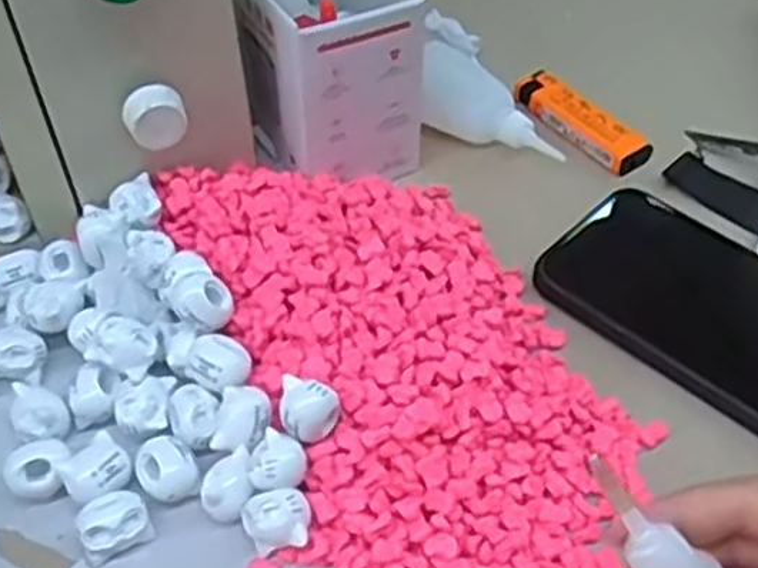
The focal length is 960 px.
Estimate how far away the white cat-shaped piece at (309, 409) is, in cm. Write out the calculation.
Opposite edges: (309, 379), (309, 445)
Real size ≈ 2.4 cm
Size in pixels = 445 − 379 = 66 px
Distance = focal length × real size / size in pixels = 960 × 2.4 / 66 = 34.9 cm
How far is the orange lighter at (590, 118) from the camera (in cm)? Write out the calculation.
Opposite edges: (518, 81), (643, 165)
Real size ≈ 7.9 cm
Size in pixels = √((643 − 518)² + (165 − 81)²) = 151 px
Distance = focal length × real size / size in pixels = 960 × 7.9 / 151 = 50.2 cm
